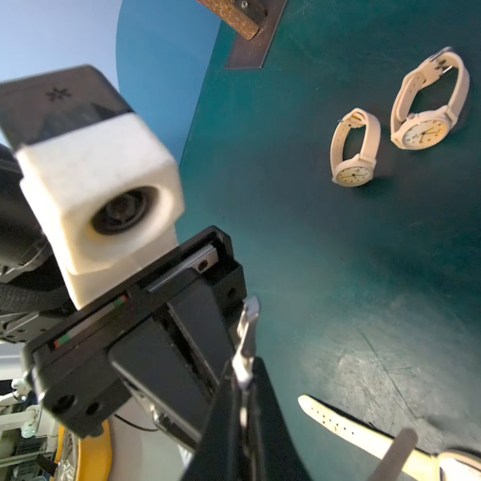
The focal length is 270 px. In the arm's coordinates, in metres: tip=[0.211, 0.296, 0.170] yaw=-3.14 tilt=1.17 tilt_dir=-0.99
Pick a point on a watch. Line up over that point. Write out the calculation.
Watch: pixel (419, 131)
Going straight down, the gripper lands at: (425, 369)
Error right in the image ≈ 0.041 m, after correcting for the viewing angle (in raw pixels, the point is left of the landing spot)
Error up in the image ≈ 0.153 m
Image right, in the arm's axes = (cos(yaw), sin(yaw)) = (cos(-3.14), sin(-3.14)) = (-1.000, -0.002)
Image up, in the arm's axes = (-sin(yaw), cos(yaw)) = (0.002, -1.000)
Move = error right × image right + error up × image up = 0.041 × (-1.000, -0.002) + 0.153 × (0.002, -1.000) = (-0.041, -0.153) m
New position = tip + move = (0.211, 0.296) + (-0.041, -0.153) = (0.170, 0.143) m
Length of the move = √((-0.041)² + (-0.153)²) = 0.158 m
Lined up before moving (within 0.02 m)? 0.158 ≥ 0.02, so no
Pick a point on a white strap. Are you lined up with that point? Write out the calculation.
White strap: pixel (357, 119)
Going straight down, the gripper lands at: (425, 369)
Error right in the image ≈ -0.004 m
Error up in the image ≈ 0.203 m
Image right, in the arm's axes = (cos(yaw), sin(yaw)) = (cos(-3.14), sin(-3.14)) = (-1.000, -0.002)
Image up, in the arm's axes = (-sin(yaw), cos(yaw)) = (0.002, -1.000)
Move = error right × image right + error up × image up = -0.004 × (-1.000, -0.002) + 0.203 × (0.002, -1.000) = (0.004, -0.203) m
New position = tip + move = (0.211, 0.296) + (0.004, -0.203) = (0.215, 0.093) m
Length of the move = √(0.004² + (-0.203)²) = 0.203 m
Lined up (within 0.02 m)? 0.203 ≥ 0.02, so no
